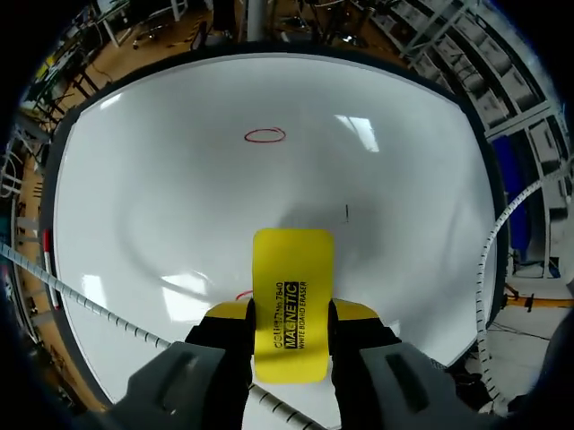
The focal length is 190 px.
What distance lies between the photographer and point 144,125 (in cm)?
15.7

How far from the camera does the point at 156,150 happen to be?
158 mm

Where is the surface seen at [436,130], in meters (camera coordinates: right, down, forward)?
(0.252, -0.155, 0.230)

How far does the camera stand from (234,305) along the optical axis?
87 mm

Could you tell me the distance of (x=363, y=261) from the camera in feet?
0.592

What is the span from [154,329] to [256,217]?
0.170 meters

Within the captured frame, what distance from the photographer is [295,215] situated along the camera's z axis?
0.572 ft

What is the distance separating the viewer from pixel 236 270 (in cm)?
16.1

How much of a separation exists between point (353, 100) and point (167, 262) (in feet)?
0.940

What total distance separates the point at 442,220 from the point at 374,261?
13.7 centimetres

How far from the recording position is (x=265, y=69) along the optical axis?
0.189 meters

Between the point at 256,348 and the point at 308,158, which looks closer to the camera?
the point at 256,348

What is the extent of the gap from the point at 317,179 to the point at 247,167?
0.069 meters

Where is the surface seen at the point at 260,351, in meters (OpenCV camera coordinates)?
(-0.018, 0.076, 0.088)

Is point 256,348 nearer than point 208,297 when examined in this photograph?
Yes

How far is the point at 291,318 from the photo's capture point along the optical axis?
93 millimetres

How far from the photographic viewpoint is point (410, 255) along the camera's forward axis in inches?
7.53

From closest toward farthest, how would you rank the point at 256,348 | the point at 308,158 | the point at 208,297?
the point at 256,348
the point at 208,297
the point at 308,158

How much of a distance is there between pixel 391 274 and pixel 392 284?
0.040ft

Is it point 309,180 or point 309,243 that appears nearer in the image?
point 309,243

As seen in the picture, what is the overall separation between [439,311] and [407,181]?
200 mm

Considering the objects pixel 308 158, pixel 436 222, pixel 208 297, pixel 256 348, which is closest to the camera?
pixel 256 348

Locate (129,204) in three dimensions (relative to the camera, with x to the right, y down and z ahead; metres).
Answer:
(-0.174, -0.016, 0.148)
